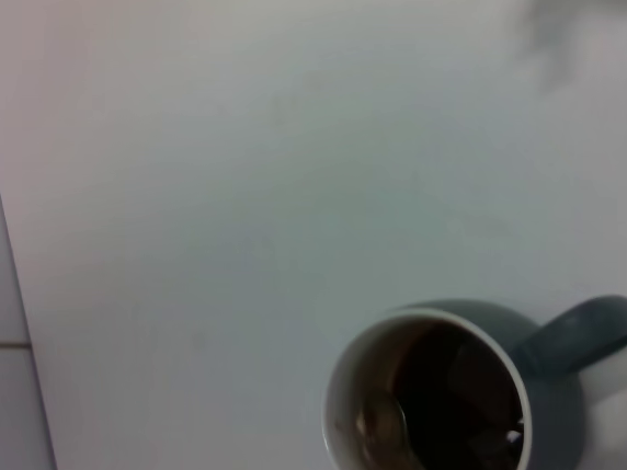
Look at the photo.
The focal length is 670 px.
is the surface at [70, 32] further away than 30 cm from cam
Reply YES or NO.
YES
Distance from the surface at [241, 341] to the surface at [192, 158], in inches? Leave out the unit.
4.8
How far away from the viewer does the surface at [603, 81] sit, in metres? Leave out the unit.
0.307
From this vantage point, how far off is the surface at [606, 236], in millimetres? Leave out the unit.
297
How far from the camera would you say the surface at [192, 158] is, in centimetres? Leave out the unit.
42.4
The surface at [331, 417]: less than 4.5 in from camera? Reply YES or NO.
NO
